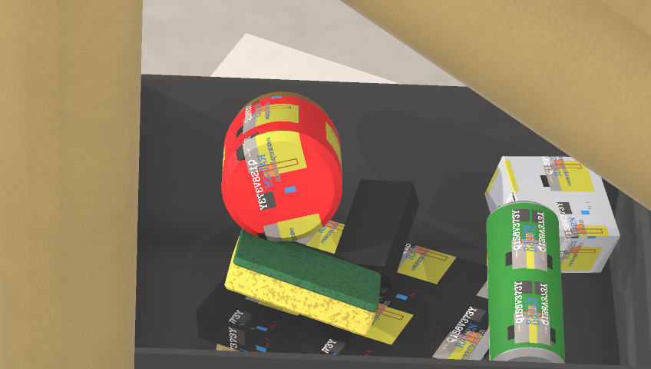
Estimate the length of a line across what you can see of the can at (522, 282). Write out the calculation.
Real span ≈ 5.2 cm
Opposite edges: (487, 283), (560, 281)
Span in the image = √((560 − 487)² + (283 − 281)²) = 73 px
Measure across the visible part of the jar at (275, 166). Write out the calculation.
Real span ≈ 8.6 cm
Opposite edges: (223, 166), (341, 166)
Span in the image = 341 − 223 = 118 px
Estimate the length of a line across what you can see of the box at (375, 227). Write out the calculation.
Real span ≈ 4.8 cm
Opposite edges: (347, 218), (407, 238)
Span in the image = √((407 − 347)² + (238 − 218)²) = 63 px
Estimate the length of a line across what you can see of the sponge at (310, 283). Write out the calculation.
Real span ≈ 11.1 cm
Opposite edges: (232, 256), (377, 306)
Span in the image = √((377 − 232)² + (306 − 256)²) = 153 px
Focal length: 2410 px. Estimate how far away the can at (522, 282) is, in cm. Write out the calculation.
Distance = focal length × real span ÷ span in the image = 2410 × 5.2 ÷ 73 = 171.7 cm
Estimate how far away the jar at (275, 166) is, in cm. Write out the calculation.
Distance = focal length × real span ÷ span in the image = 2410 × 8.6 ÷ 118 = 175.6 cm
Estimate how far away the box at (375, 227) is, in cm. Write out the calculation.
Distance = focal length × real span ÷ span in the image = 2410 × 4.8 ÷ 63 = 183.6 cm
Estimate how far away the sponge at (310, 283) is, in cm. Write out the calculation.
Distance = focal length × real span ÷ span in the image = 2410 × 11.1 ÷ 153 = 174.8 cm
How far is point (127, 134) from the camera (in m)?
1.26
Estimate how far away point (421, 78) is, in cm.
337.0
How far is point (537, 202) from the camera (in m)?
1.81
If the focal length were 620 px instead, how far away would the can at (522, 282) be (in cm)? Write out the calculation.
Distance = focal length × real span ÷ span in the image = 620 × 5.2 ÷ 73 = 44.2 cm
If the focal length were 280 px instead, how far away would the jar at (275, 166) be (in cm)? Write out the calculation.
Distance = focal length × real span ÷ span in the image = 280 × 8.6 ÷ 118 = 20.4 cm
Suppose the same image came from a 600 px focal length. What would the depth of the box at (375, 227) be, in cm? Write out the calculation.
Distance = focal length × real span ÷ span in the image = 600 × 4.8 ÷ 63 = 45.7 cm
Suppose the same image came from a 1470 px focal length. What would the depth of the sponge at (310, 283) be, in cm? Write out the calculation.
Distance = focal length × real span ÷ span in the image = 1470 × 11.1 ÷ 153 = 106.6 cm
